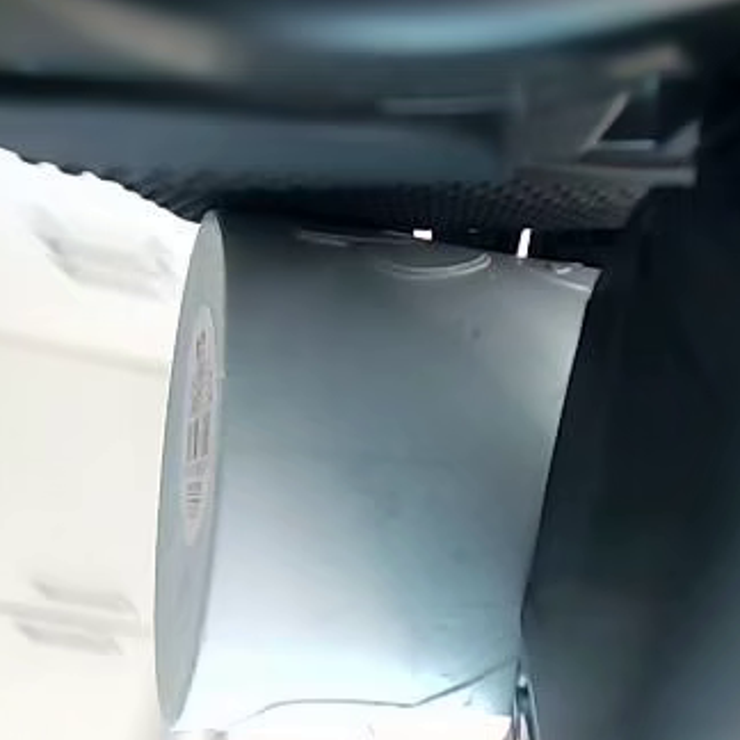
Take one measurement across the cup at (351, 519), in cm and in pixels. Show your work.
Real span: about 5.5 cm
Edge pixels: (322, 703), (396, 242)
Apparent span = sqrt((396 - 322)^2 + (703 - 242)^2) = 467 px
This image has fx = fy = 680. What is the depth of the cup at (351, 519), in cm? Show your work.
Distance from the camera = focal length * real span / apparent span = 680 * 5.5 / 467 = 8.0 cm
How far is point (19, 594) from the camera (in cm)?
95.9
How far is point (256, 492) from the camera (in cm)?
7.2
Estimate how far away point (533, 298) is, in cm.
8.6
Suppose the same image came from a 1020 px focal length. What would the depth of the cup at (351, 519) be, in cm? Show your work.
Distance from the camera = focal length * real span / apparent span = 1020 * 5.5 / 467 = 12.0 cm
